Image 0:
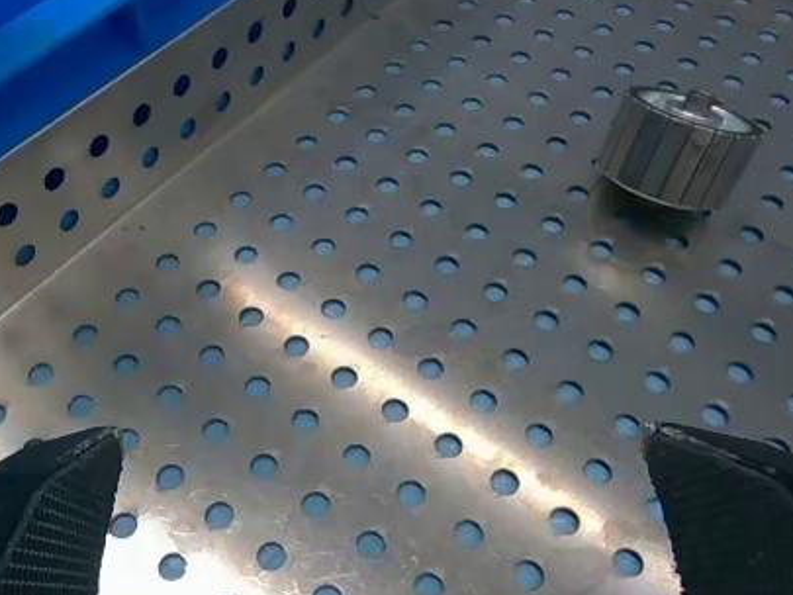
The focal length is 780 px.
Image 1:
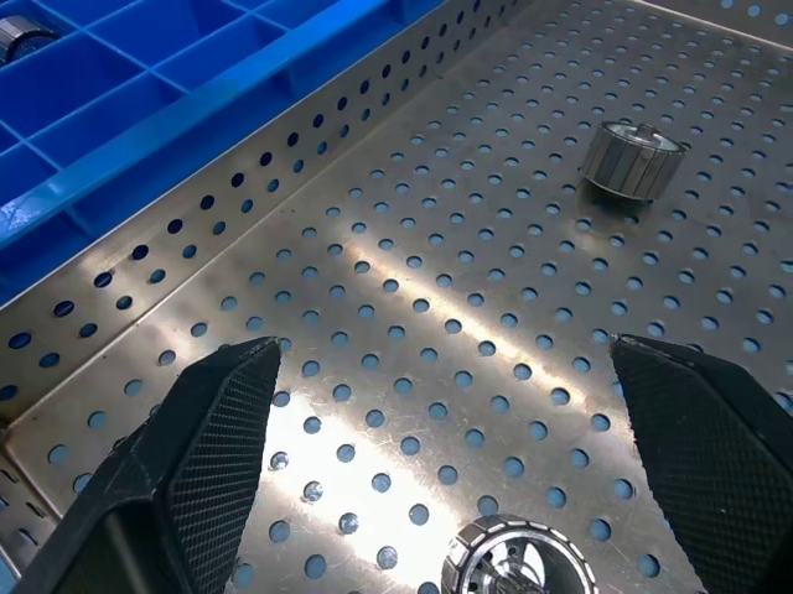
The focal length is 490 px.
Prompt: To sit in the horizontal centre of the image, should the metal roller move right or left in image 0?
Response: left

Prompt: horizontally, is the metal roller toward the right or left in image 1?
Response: right

